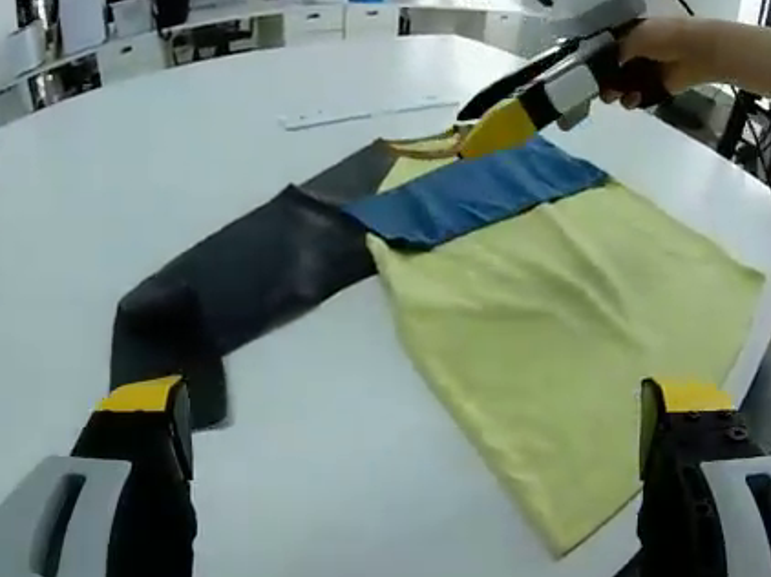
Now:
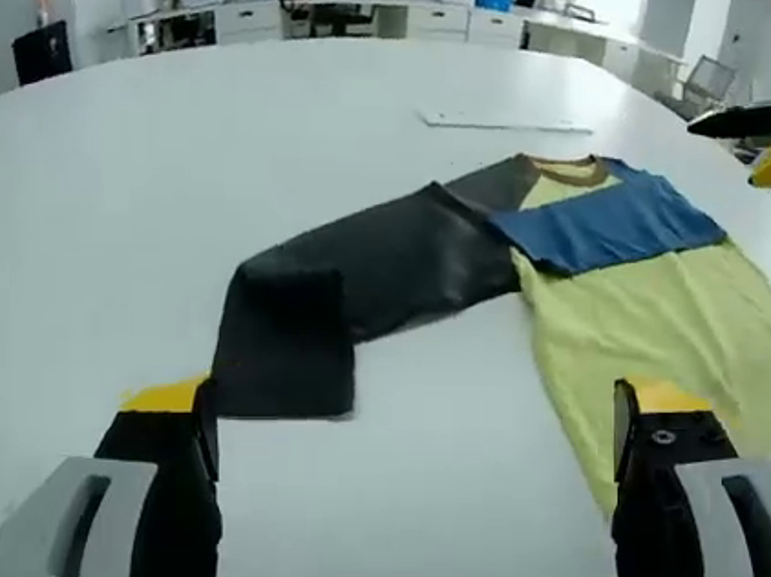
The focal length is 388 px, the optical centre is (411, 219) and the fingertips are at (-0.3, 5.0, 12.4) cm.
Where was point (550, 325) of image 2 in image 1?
[410, 301]
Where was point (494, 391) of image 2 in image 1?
[360, 374]
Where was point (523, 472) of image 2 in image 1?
[402, 445]
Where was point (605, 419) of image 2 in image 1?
[485, 382]
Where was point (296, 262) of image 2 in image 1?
[163, 287]
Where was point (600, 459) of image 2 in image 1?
[483, 421]
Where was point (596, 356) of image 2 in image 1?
[466, 322]
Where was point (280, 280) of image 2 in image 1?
[150, 307]
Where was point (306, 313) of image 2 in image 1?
[174, 334]
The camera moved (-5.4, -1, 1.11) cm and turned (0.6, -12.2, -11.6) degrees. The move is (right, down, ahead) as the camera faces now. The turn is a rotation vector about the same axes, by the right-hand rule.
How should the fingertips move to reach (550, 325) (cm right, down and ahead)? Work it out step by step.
Same point in image 1: (410, 301)
Lens distortion: too large to triangulate
Estimated depth ~ 25.6 cm
Right of the camera ~ 9.9 cm
Down from the camera ~ 7.6 cm
From the fingertips = (right, down, depth) - fingertips = (9.9, 7.6, 25.6) - (-0.3, 5.0, 12.4) = (10.2, 2.6, 13.2) cm
Between the fingers? no
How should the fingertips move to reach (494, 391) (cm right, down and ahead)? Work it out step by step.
Same point in image 1: (360, 374)
Lens distortion: too large to triangulate
Estimated depth ~ 21.7 cm
Right of the camera ~ 5.1 cm
Down from the camera ~ 10.5 cm
From the fingertips = (right, down, depth) - fingertips = (5.1, 10.5, 21.7) - (-0.3, 5.0, 12.4) = (5.4, 5.5, 9.3) cm
Between the fingers? no
